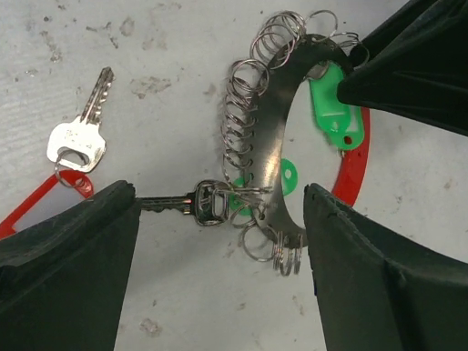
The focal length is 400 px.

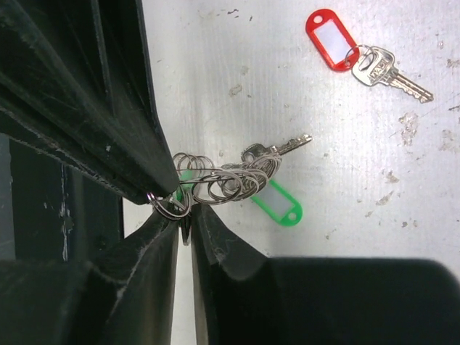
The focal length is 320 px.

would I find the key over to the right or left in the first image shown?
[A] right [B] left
B
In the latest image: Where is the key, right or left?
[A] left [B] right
B
